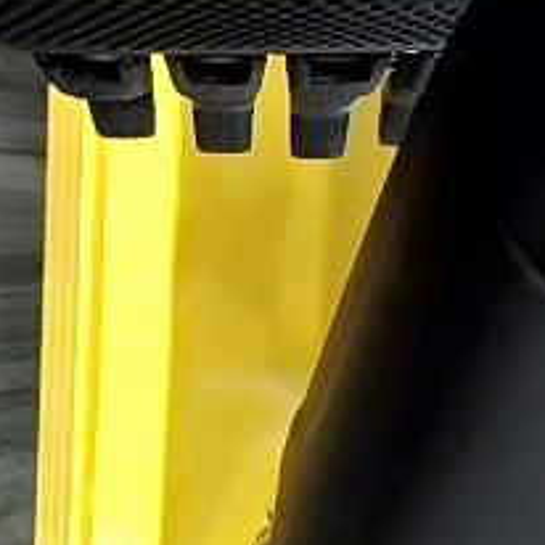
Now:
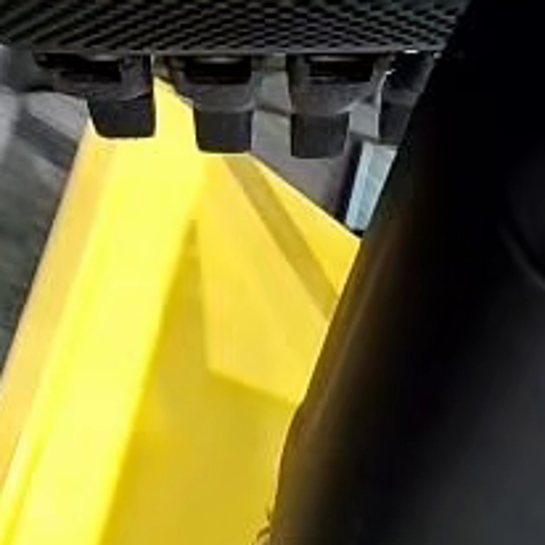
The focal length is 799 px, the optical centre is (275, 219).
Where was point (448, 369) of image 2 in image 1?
on the gripper
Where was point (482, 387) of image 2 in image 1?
on the gripper
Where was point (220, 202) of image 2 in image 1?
out of view
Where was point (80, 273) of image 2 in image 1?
out of view
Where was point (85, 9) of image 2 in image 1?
on the gripper
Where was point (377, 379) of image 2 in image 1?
on the gripper
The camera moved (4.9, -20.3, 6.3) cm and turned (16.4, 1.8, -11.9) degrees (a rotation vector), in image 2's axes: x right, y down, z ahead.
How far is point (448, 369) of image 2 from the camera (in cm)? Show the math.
Match in image 1: it moves with the camera, so can't triangulate
Depth by eye ≈ 5.9 cm
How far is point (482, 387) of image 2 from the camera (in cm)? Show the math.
Match in image 1: it moves with the camera, so can't triangulate
Depth by eye ≈ 5.8 cm
